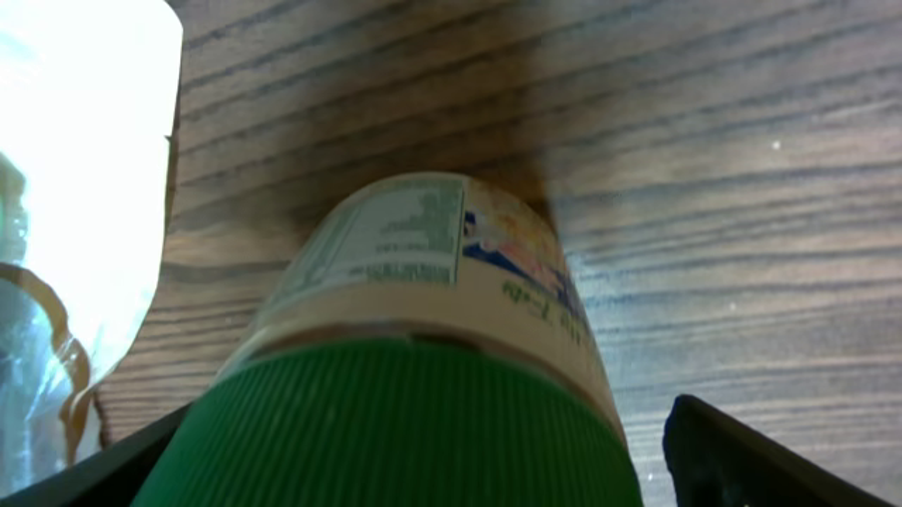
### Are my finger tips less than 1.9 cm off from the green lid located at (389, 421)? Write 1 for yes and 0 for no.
0

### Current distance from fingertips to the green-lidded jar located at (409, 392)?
4.5 cm

